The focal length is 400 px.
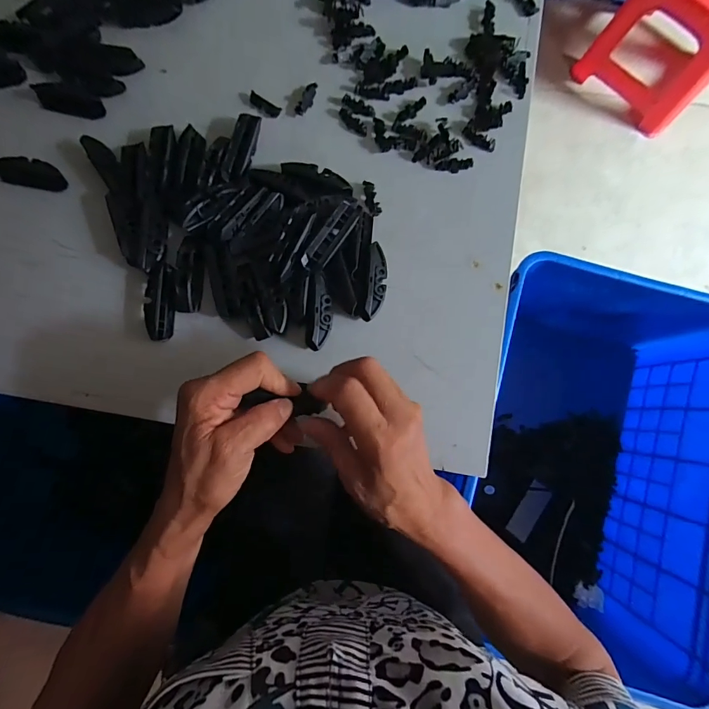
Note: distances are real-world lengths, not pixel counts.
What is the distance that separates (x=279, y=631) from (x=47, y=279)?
1.220 feet

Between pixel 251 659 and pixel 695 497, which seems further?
pixel 695 497

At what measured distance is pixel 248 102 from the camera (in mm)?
400

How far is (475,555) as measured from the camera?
30.0cm

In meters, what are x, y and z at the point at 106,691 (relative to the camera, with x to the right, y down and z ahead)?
(-0.176, 0.239, 0.281)

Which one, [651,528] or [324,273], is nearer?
[324,273]

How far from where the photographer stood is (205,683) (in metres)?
0.22

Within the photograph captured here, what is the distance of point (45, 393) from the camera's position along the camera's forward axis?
35.1 cm

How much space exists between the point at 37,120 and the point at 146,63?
0.12 metres

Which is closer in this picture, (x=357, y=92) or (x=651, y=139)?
(x=357, y=92)

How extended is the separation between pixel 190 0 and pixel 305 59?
13.5 centimetres

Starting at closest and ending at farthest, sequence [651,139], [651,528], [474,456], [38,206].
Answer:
[474,456], [38,206], [651,528], [651,139]

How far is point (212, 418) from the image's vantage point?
241 millimetres

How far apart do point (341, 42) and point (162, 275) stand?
296 mm

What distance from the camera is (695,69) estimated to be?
864 millimetres

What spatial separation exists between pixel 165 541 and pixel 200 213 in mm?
262

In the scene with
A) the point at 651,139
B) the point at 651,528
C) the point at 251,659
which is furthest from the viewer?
the point at 651,139

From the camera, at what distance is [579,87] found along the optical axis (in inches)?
40.87

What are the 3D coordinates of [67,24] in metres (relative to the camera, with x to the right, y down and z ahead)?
(-0.291, -0.335, 0.402)

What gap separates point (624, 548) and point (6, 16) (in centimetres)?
120.2

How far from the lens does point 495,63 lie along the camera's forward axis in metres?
0.40

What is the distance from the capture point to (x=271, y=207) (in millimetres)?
364

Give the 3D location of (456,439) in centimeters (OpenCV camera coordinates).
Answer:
(9.1, 7.6, 35.4)
